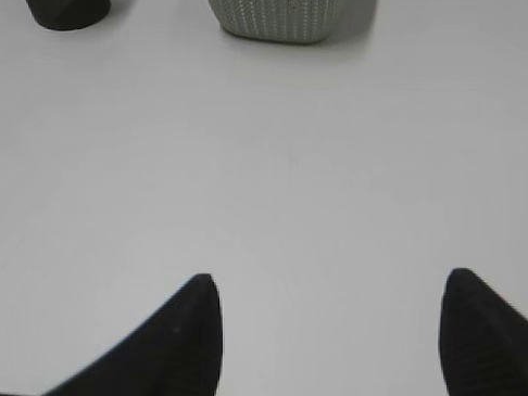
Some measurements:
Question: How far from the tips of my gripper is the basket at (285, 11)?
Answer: ~44.1 centimeters.

